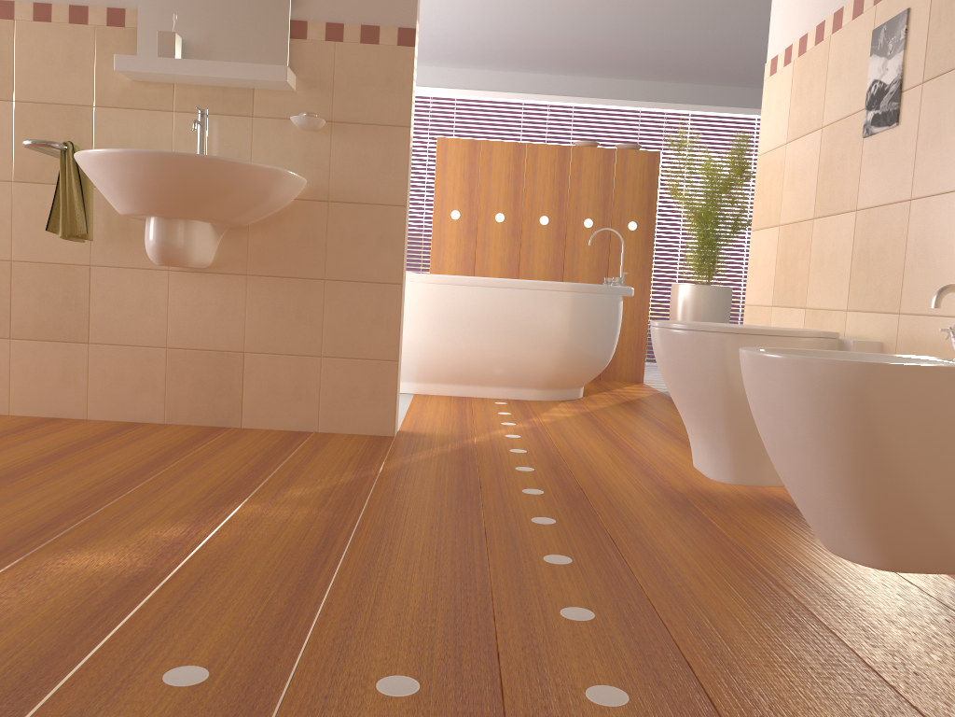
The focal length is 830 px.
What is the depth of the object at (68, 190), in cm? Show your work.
Opposite edges: (77, 146), (59, 236)
True size ≈ 29.4 cm
Apparent size = √((77 - 59)² + (236 - 146)²) = 92 px
Depth = focal length · true size / apparent size = 830 · 29.4 / 92 = 265.2 cm
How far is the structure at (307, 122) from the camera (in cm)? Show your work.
Opposite edges: (290, 119), (325, 122)
True size ≈ 12.0 cm
Apparent size = √((325 - 290)² + (122 - 119)²) = 35 px
Depth = focal length · true size / apparent size = 830 · 12.0 / 35 = 284.6 cm
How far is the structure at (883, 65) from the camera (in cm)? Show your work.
Opposite edges: (890, 18), (879, 131)
True size ≈ 28.5 cm
Apparent size = √((890 - 879)² + (131 - 18)²) = 114 px
Depth = focal length · true size / apparent size = 830 · 28.5 / 114 = 207.5 cm
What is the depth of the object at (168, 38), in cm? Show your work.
Opposite edges: (173, 14), (173, 58)
True size ≈ 14.3 cm
Apparent size = 58 - 14 = 44 px
Depth = focal length · true size / apparent size = 830 · 14.3 / 44 = 269.8 cm
